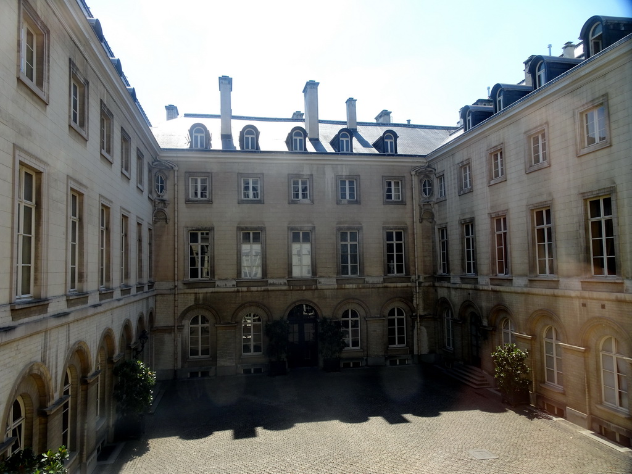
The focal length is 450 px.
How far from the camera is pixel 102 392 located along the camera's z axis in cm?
1347

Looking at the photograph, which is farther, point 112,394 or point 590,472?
point 112,394

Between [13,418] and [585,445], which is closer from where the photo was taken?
[13,418]

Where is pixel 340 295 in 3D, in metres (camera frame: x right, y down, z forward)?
(1.27, 3.04, 23.70)

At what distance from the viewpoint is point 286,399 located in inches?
719

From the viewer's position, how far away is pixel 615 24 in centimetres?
1398

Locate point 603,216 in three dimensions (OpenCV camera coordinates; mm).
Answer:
(8658, -622, 13664)

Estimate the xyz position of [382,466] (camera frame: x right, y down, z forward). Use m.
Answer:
(1.76, 6.06, 11.98)

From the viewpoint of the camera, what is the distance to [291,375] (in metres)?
22.1

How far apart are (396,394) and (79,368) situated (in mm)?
12158

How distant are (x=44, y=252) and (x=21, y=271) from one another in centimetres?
74

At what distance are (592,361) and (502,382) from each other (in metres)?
3.52

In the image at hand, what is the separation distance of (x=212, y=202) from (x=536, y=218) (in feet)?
48.4

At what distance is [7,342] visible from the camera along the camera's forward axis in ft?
24.3

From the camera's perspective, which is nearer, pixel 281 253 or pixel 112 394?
pixel 112 394

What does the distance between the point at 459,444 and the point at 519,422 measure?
3113 mm

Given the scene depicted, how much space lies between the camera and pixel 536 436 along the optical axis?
13.8 metres

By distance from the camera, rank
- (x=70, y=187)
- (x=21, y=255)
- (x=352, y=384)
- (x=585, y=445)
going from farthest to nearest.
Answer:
(x=352, y=384), (x=585, y=445), (x=70, y=187), (x=21, y=255)

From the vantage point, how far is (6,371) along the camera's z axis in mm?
7449

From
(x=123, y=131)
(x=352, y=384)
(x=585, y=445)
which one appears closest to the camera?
(x=585, y=445)

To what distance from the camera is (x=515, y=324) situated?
1769cm

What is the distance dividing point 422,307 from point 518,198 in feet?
29.4

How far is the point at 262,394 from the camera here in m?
19.0
